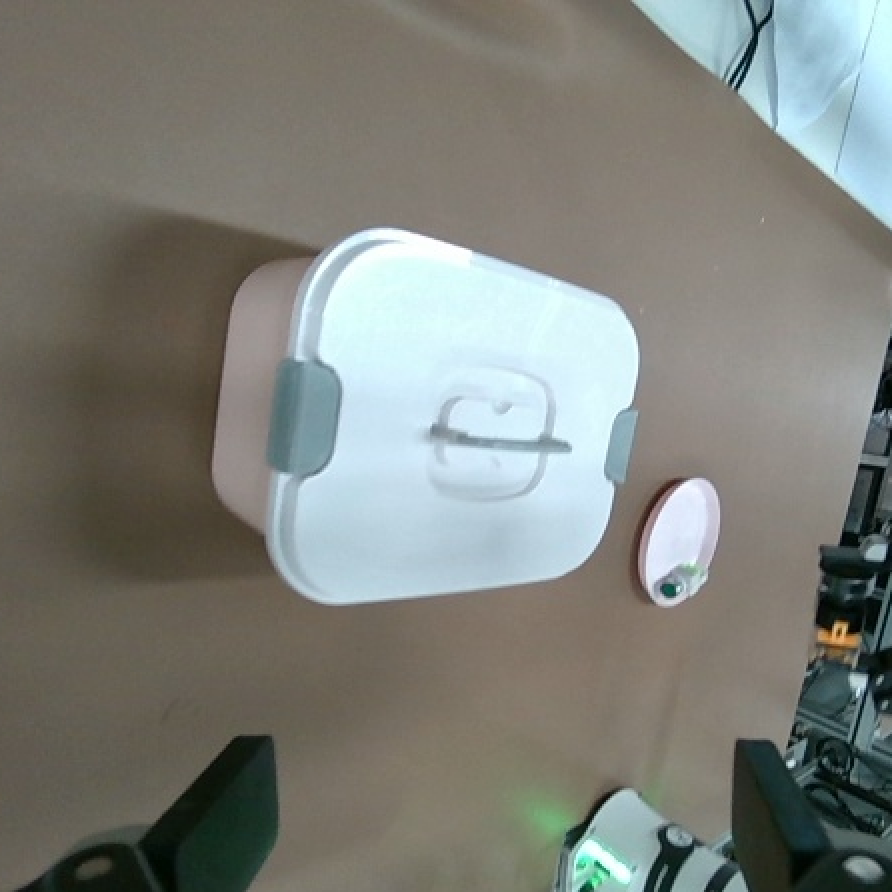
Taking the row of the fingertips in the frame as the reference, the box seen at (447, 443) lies above it.
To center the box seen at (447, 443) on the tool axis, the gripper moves 2.5 inches left and 2.4 inches up.
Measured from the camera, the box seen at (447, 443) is 20.9 inches away.
